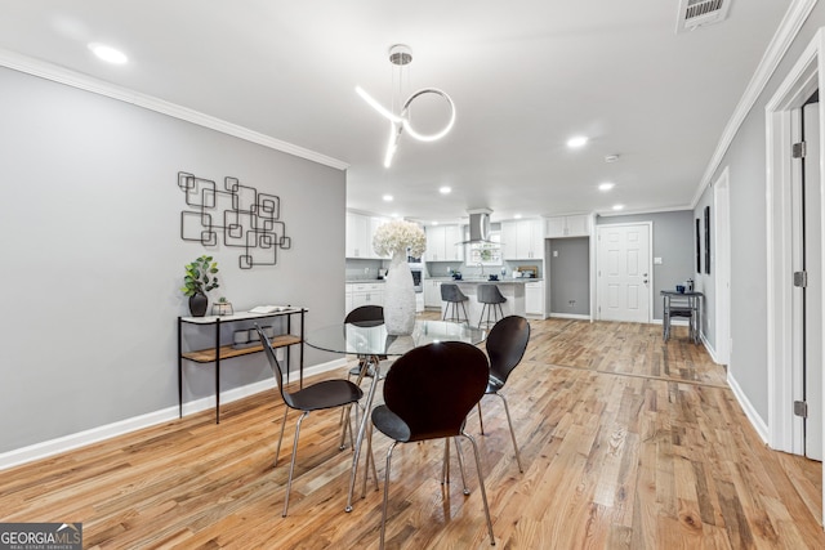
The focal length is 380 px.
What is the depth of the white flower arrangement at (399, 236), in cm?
233.0
